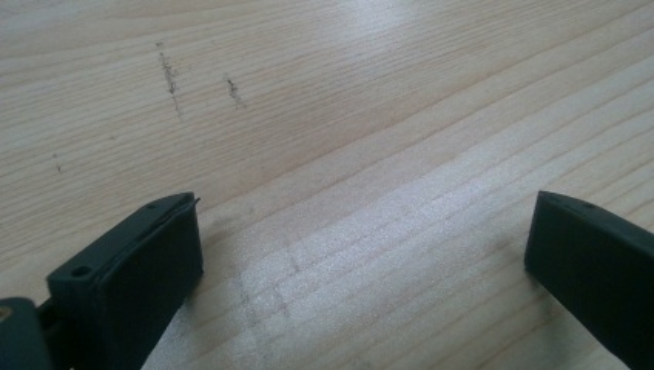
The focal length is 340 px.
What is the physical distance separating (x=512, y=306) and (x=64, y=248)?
131 mm

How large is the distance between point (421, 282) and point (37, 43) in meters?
0.176

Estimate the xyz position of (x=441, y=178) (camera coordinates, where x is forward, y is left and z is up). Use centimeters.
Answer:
(10.9, -3.7, 0.2)

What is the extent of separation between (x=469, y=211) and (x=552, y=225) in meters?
0.029

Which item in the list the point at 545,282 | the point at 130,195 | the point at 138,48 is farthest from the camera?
the point at 138,48

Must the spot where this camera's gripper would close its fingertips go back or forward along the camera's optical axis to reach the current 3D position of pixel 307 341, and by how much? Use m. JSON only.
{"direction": "back", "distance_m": 0.025}

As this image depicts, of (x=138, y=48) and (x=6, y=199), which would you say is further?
(x=138, y=48)

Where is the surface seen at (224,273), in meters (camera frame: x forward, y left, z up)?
(0.096, 0.030, -0.025)

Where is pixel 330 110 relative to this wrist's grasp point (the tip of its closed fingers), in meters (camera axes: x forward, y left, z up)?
(0.008, 0.008, 0.035)

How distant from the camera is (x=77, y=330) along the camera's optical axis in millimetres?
54

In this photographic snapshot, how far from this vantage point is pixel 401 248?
0.099 meters

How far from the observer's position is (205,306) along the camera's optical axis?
0.303 feet

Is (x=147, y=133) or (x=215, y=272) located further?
(x=147, y=133)

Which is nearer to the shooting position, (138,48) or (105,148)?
(105,148)

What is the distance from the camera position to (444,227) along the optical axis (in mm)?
102

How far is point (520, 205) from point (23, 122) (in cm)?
17.4

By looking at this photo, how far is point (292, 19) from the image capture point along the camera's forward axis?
143mm

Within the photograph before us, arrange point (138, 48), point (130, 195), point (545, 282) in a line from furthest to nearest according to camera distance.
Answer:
point (138, 48) → point (130, 195) → point (545, 282)

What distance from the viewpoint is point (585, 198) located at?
0.346 ft

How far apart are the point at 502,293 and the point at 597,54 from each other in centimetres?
10.9

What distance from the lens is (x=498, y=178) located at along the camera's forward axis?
0.357 ft

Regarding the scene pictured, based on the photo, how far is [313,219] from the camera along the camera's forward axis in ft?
0.338

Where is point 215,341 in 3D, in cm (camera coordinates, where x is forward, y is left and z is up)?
(8.8, 3.0, -4.1)

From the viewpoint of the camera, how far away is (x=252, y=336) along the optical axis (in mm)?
89

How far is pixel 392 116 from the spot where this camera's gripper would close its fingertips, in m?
0.035

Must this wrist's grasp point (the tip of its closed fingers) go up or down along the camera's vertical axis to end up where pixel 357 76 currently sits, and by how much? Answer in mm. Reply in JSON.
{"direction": "up", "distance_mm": 49}

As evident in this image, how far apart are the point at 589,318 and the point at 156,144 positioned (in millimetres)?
130
